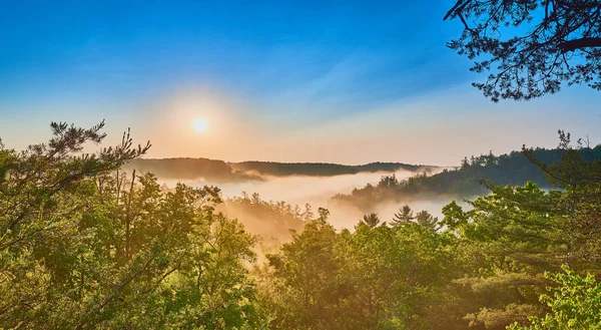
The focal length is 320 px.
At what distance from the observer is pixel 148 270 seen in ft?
23.4

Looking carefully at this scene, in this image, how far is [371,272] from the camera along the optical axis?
23844 millimetres

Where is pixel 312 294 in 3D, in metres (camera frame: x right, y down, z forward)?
(0.87, 9.77, 24.47)

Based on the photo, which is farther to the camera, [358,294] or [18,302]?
[358,294]

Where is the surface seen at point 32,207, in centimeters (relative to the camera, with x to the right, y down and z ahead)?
(-523, 82, 632)

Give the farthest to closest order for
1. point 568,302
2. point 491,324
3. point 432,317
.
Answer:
point 432,317 → point 491,324 → point 568,302

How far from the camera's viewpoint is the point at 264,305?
2331 centimetres

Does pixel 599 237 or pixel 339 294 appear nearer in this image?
pixel 599 237

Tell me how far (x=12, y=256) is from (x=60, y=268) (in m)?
4.41

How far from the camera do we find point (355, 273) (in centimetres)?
2369

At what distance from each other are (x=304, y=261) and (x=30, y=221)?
20252 mm

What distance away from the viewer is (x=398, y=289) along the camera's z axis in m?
23.1

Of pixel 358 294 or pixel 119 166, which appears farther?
pixel 358 294

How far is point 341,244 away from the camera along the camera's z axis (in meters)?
25.2

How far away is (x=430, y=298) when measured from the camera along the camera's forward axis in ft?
77.3

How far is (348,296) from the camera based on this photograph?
2523cm

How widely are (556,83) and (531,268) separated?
51.4 ft

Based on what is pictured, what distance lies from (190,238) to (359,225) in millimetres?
15206

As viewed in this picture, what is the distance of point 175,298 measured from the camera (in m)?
12.6

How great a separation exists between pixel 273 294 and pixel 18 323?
2037 cm

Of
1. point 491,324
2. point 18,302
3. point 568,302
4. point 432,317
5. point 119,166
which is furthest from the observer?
point 432,317

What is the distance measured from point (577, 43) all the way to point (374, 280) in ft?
70.3

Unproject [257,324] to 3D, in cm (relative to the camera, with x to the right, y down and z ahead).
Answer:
(-228, 853, 1734)
